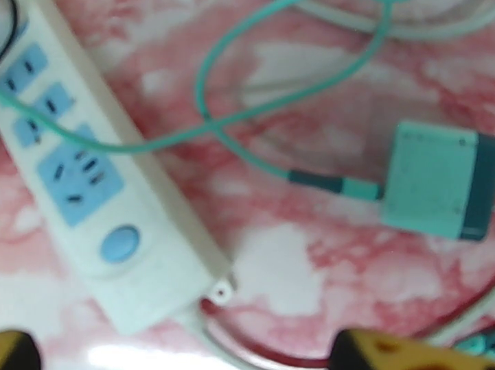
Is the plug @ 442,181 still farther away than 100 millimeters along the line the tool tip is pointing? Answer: no
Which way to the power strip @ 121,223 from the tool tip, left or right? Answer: left
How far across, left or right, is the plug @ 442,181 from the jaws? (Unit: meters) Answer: right by 0.091 meters
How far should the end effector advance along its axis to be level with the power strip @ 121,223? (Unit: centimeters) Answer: ~8.8 centimeters
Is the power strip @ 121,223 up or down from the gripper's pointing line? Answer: down
